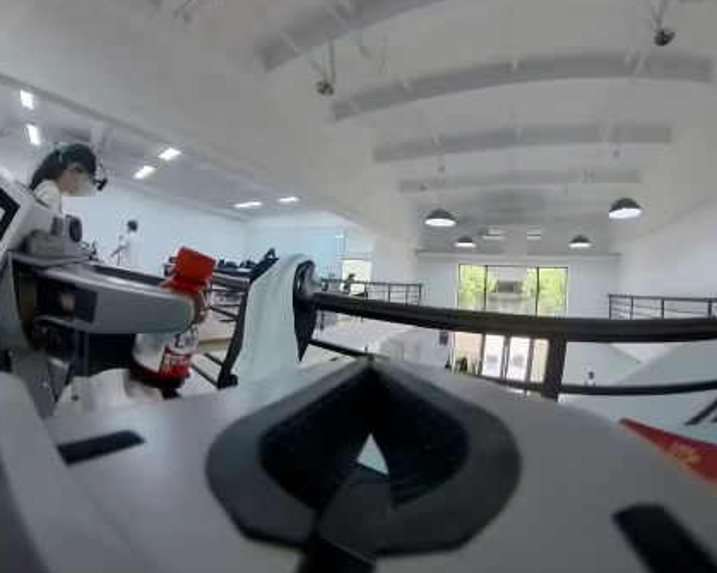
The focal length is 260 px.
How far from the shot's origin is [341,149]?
4.22 m

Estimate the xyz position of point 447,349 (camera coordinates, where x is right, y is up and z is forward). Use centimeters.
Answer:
(257.0, -192.0, 738.2)

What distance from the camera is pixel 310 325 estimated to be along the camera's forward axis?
36.90 inches

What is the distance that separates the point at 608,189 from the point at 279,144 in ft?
22.36

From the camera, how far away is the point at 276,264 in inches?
40.77

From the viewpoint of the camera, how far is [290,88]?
298.0 cm

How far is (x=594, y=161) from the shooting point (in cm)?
348.6

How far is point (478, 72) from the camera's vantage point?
2.46 m

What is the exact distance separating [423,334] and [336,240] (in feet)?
12.52

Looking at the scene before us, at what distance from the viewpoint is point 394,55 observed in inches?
94.72

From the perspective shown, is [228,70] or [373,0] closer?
[373,0]

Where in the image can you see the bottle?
(171, 353)

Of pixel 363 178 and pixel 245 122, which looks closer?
pixel 245 122

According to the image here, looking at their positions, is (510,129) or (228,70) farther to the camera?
(510,129)

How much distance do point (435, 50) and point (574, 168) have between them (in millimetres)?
4018

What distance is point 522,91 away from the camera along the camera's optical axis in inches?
99.06

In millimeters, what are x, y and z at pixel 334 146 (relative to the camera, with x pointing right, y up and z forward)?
(-460, 2424, 4070)

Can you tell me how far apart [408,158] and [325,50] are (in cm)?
273.0
